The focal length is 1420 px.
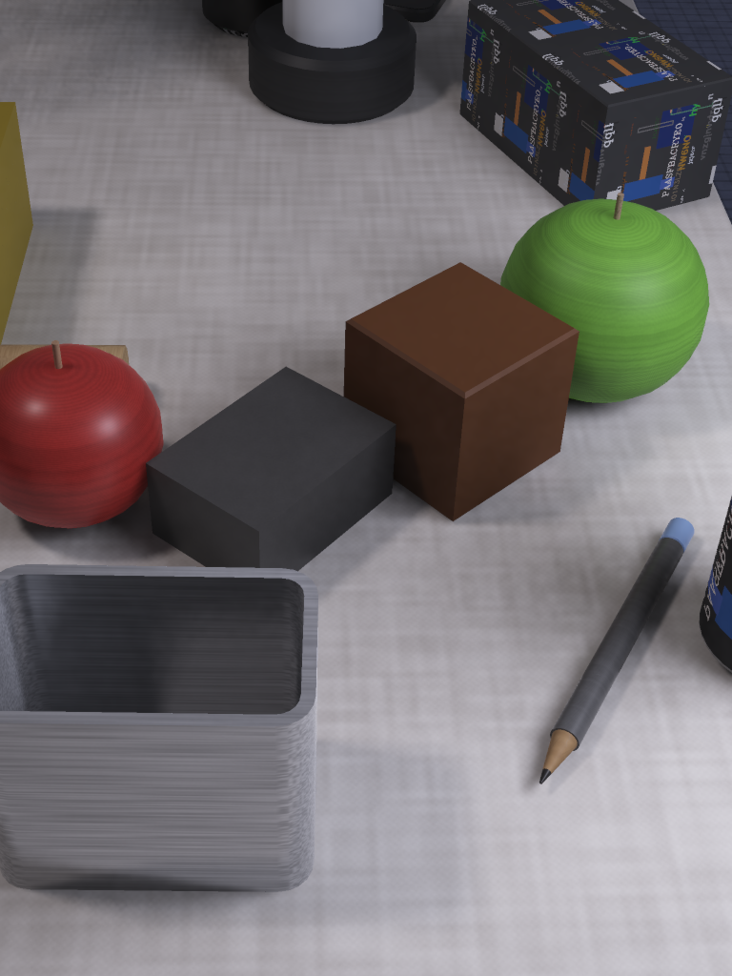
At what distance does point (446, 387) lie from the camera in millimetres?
484

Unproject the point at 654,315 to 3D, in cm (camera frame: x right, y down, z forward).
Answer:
(10.6, -6.4, 52.5)

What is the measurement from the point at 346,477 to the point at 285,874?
15.0 cm

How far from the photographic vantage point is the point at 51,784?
369 mm

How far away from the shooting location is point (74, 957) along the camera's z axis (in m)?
0.386

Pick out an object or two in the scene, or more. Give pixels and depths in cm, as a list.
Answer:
- box [594,100]: 64.0 cm
- pen [617,645]: 46.4 cm

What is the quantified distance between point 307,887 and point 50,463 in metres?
0.164

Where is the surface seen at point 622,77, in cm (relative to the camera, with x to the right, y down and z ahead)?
(11.8, -18.9, 65.3)

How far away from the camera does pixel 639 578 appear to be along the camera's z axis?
0.490 metres

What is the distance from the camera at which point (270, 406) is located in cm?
51.3

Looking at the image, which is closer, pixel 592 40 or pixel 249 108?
pixel 592 40

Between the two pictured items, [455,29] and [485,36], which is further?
[455,29]

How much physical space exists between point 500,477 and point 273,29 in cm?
33.8

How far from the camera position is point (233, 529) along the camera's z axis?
0.474 meters

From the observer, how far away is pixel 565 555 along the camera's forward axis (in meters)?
0.508

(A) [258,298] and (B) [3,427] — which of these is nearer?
(B) [3,427]

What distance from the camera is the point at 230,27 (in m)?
0.811

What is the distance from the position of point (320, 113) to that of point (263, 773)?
456 millimetres
